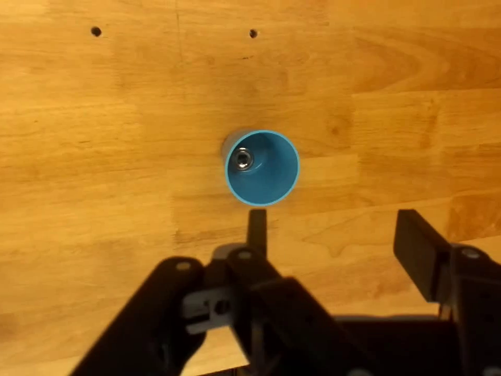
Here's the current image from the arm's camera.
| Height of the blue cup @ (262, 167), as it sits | 0.090 m |
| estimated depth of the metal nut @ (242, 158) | 0.435 m |
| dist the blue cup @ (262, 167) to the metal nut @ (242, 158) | 0.025 m |
